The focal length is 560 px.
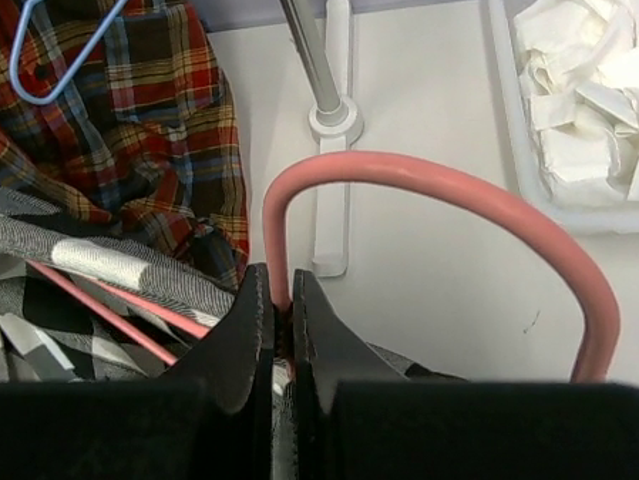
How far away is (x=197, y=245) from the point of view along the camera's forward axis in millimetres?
544

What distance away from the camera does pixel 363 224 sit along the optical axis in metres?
0.57

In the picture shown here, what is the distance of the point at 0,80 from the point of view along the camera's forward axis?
0.42 metres

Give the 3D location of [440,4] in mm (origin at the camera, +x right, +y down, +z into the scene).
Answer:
(150, -292, 683)

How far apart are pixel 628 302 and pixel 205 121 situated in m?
0.44

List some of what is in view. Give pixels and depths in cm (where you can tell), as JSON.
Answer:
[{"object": "pink hanger", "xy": [443, 187]}, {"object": "checked cloth", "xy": [46, 245]}, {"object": "crumpled white shirt", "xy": [628, 101], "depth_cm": 47.2}]

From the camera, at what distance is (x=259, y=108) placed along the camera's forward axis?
665 mm

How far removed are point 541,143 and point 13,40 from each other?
44.4 centimetres

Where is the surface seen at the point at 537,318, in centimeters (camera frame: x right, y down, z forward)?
(19.2, 6.9, 50.7)

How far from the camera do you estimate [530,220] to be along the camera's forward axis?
9.5cm

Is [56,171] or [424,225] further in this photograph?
[424,225]

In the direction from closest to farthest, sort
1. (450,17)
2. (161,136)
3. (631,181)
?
(631,181), (161,136), (450,17)

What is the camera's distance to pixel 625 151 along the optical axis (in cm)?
46.5

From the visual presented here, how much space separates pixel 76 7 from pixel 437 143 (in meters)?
0.38

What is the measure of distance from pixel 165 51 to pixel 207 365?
50.2 cm

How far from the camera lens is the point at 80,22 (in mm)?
466

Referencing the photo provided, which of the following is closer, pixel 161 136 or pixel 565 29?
pixel 565 29

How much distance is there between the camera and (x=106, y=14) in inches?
18.59
